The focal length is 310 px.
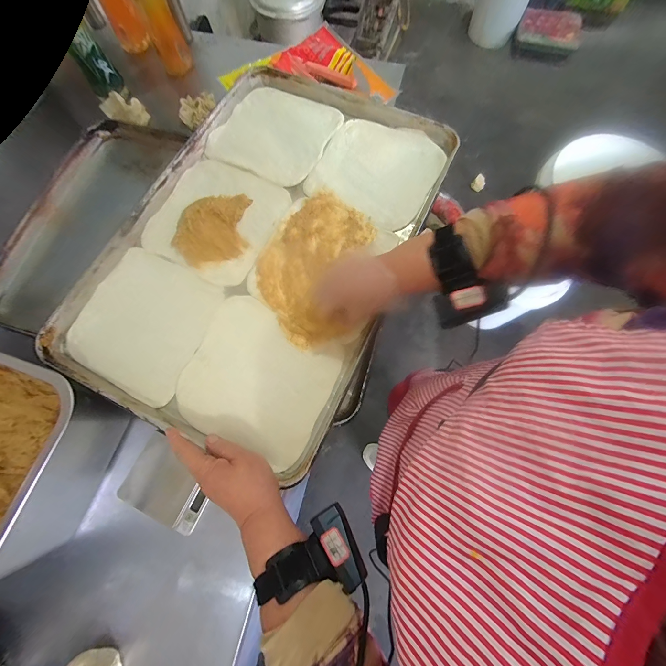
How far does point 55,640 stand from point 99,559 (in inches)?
4.82

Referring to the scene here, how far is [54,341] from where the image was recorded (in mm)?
420

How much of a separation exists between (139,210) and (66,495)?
41.4 centimetres

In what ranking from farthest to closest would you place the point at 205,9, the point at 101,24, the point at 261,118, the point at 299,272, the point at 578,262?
the point at 205,9
the point at 101,24
the point at 261,118
the point at 299,272
the point at 578,262

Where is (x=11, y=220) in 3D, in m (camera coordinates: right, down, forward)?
(-0.658, -0.230, 0.625)

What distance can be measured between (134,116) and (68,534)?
77.0 centimetres

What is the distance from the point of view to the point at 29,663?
0.418m

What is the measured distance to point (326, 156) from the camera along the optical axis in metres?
0.509

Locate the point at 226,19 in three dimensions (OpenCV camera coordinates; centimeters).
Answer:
(-42.3, -124.5, 121.4)

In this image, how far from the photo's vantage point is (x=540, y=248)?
275 mm

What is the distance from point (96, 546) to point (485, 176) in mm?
1970

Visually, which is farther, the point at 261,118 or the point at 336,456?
the point at 336,456

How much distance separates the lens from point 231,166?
1.667ft

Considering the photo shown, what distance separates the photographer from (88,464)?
430 millimetres

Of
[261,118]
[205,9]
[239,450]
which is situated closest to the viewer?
[239,450]

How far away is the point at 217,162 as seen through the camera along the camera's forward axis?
1.671 feet

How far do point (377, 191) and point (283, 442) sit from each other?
40.9 cm

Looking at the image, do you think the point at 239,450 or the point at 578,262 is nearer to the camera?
the point at 578,262

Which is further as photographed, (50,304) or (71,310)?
(50,304)

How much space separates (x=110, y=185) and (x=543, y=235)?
63.6 centimetres

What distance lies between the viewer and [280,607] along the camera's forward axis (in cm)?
26.3

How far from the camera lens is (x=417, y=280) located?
0.322 metres

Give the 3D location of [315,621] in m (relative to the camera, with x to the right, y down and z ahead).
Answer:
(-0.015, 0.240, 0.255)
